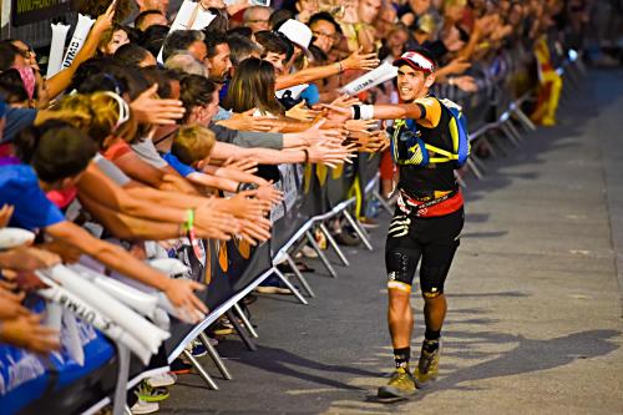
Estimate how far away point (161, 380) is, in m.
18.375
